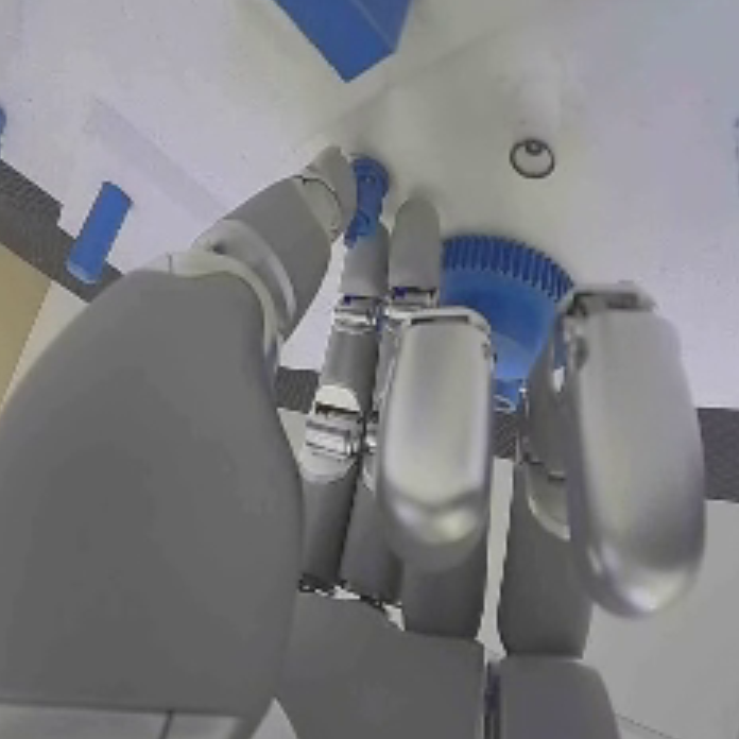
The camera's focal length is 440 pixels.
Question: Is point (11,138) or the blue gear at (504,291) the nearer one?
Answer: the blue gear at (504,291)

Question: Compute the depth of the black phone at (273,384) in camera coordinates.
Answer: black phone not visible

